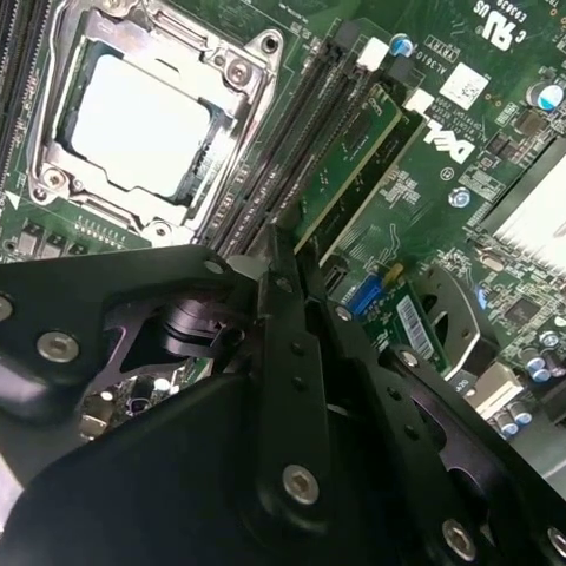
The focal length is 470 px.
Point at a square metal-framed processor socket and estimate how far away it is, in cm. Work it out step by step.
Position in the image: (152, 106)
Endpoints: (41, 95), (248, 145)
Size in the image = √((248 - 41)² + (145 - 95)²) = 213 px
Physical size ≈ 7.7 cm
Distance = focal length · physical size / size in the image = 470 · 7.7 / 213 = 17.0 cm
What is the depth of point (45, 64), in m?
0.16
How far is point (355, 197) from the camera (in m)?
0.16
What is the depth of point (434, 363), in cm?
14.6
